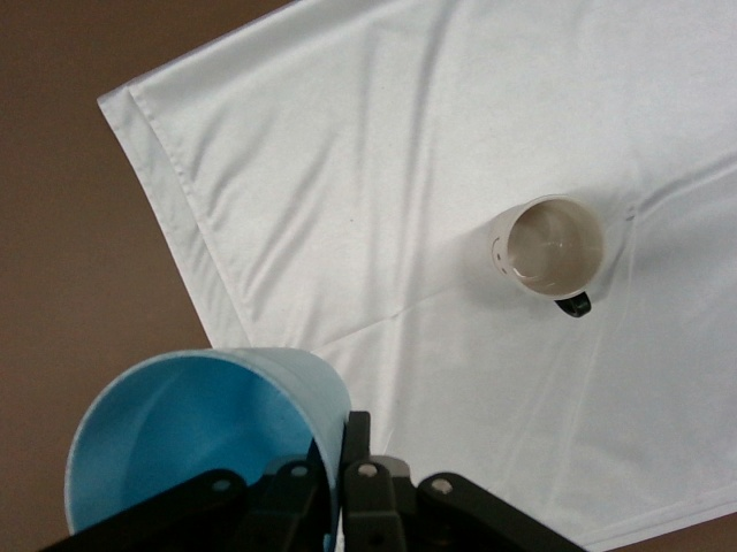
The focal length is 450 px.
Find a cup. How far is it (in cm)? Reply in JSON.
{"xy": [190, 413], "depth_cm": 17.1}
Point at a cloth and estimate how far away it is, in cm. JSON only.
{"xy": [328, 155], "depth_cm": 48.0}
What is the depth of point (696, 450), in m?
0.502
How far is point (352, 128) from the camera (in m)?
0.476
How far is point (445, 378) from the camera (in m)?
0.503
